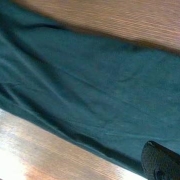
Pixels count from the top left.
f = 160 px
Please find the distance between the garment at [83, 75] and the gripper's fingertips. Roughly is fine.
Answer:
approx. 0.17m
